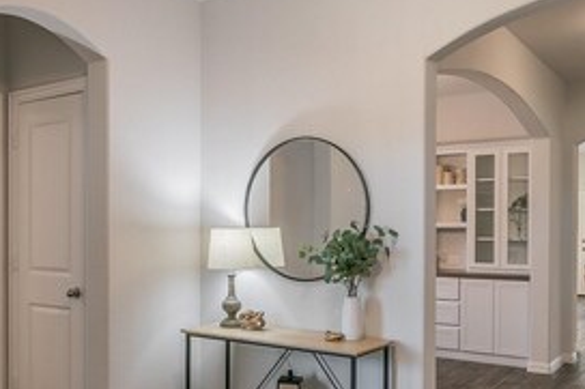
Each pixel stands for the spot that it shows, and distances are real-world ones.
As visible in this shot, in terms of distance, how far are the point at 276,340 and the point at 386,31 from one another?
1.66 m

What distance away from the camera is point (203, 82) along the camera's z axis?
4.09 meters

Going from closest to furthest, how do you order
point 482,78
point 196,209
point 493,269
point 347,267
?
point 347,267 → point 196,209 → point 482,78 → point 493,269

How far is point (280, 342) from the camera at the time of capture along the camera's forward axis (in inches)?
130

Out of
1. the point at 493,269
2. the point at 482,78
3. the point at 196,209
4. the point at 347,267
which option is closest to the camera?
the point at 347,267

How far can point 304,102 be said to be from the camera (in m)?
3.74

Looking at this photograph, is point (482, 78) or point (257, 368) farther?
point (482, 78)

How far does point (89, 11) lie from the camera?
336cm

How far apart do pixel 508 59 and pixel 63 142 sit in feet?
11.0

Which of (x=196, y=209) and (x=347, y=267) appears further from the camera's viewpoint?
(x=196, y=209)

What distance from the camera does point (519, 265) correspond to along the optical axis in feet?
21.8

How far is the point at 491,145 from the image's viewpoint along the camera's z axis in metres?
6.87

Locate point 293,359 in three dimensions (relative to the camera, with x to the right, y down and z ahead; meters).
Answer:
(0.00, 0.93, 3.70)

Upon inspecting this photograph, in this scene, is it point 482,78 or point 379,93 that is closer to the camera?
point 379,93

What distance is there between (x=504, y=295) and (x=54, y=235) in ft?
14.5

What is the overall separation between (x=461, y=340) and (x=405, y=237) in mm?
3734

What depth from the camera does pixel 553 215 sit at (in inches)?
252

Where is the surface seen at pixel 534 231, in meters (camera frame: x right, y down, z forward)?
(2.19, 0.35, 6.38)

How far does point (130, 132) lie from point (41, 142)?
67 cm

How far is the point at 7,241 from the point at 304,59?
2.09 metres

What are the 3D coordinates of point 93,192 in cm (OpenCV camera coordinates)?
(-107, -1, 349)

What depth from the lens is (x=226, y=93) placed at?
3996mm

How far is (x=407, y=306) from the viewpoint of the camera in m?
3.36
